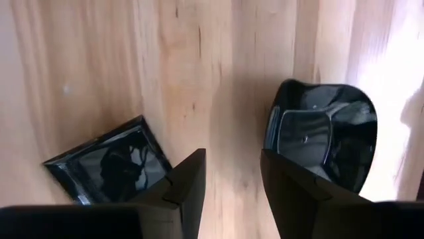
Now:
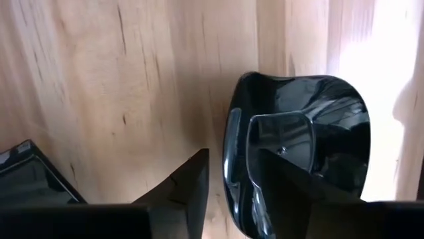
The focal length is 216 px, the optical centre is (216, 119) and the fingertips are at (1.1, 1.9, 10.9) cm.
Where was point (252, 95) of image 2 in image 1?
[288, 96]
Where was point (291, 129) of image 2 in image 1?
[314, 121]
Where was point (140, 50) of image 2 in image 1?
[210, 58]
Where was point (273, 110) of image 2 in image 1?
[303, 107]
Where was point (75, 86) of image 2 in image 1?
[164, 81]
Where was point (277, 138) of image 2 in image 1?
[303, 128]
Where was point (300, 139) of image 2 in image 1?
[321, 130]
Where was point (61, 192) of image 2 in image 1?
[151, 151]
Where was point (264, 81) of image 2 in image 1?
[298, 86]
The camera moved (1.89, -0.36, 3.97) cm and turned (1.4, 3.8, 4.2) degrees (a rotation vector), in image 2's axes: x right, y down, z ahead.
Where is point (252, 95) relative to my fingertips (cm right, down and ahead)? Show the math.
Same point in image 1: (288, 96)
Lens distortion: small
With the camera's turn undone = (288, 96) rotated by (-1.4, -3.8, -4.2) degrees = (271, 97)
Disparity in x = 271 - 252 = 19 px
Pixels from centre = 271 - 216 = 55 px
Depth = (focal length · move right - pixels from centre · move ahead) / disparity = (216 · 1.89 - 55 · 3.97) / 19 = (408.24 - 218.35) / 19 = 189.89 / 19 = 10.0 cm
Right of the camera = (x - centre x) · depth / focal length = (252 - 216) · 10.0 / 216 = 1.7 cm
Down from the camera = (y - centre y) · depth / focal length = (95 - 119) · 10.0 / 216 = -1.1 cm
From the fingertips = (right, down, depth) - fingertips = (1.7, -1.1, 10.0) - (1.1, 1.9, 10.9) = (0.6, -3.0, -0.9) cm
Between the fingers? no
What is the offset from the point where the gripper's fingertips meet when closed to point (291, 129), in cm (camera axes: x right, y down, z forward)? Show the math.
Same point in image 1: (314, 121)
Lens distortion: small
With the camera's turn undone = (314, 121) rotated by (-1.4, -3.8, -4.2) degrees = (297, 120)
Disparity in y = 120 - 129 = -9 px, too small to triangulate
Depth ≈ 9.9 cm
Right of the camera = (x - centre x) · depth / focal length = (291 - 216) · 9.9 / 216 = 3.4 cm
Down from the camera = (y - centre y) · depth / focal length = (129 - 119) · 9.9 / 216 = 0.5 cm
From the fingertips = (right, down, depth) - fingertips = (3.4, 0.5, 9.9) - (1.1, 1.9, 10.9) = (2.3, -1.4, -1.0) cm
Between the fingers? maybe
